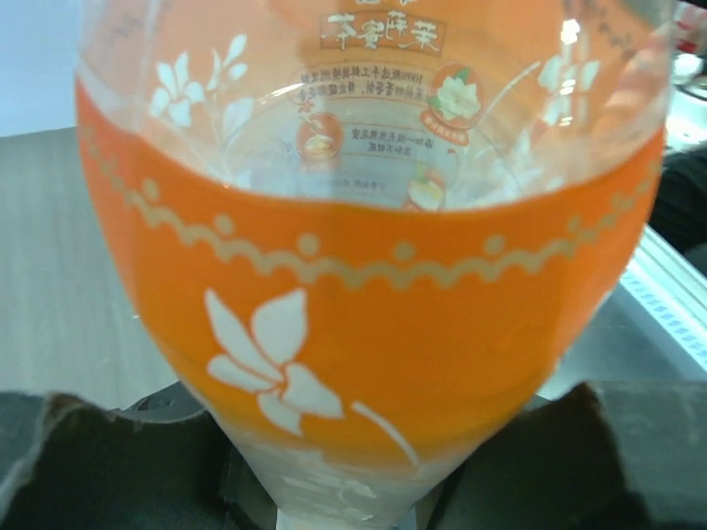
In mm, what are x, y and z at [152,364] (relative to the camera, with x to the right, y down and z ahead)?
(-197, 95, 422)

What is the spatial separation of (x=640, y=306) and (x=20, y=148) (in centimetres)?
85.0

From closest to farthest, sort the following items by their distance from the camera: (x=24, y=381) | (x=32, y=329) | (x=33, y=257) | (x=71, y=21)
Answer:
(x=24, y=381)
(x=32, y=329)
(x=33, y=257)
(x=71, y=21)

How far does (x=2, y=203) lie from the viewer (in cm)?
52.2

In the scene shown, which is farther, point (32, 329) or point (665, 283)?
point (665, 283)

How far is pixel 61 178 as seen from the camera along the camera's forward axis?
56.0cm

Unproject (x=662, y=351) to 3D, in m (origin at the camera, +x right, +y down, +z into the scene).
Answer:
(0.366, 0.100, 0.511)

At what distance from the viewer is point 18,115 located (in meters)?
0.60

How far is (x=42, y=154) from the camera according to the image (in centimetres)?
58.3

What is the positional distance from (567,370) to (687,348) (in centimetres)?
16.7

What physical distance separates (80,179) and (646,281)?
76.2 centimetres

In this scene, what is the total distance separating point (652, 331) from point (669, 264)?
5.12 inches

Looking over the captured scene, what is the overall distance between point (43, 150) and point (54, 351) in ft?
1.07

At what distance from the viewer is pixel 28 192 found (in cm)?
53.8

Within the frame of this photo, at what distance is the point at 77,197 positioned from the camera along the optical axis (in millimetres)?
544

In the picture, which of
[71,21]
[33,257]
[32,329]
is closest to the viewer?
[32,329]

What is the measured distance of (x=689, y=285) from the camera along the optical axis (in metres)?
0.58

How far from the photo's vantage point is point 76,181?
56.0 centimetres

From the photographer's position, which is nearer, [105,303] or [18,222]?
[105,303]

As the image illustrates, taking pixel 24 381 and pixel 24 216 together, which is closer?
pixel 24 381

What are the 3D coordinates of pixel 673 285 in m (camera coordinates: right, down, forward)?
(0.425, 0.024, 0.572)

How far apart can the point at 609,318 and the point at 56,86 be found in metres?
0.80

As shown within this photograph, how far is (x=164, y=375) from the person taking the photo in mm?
415
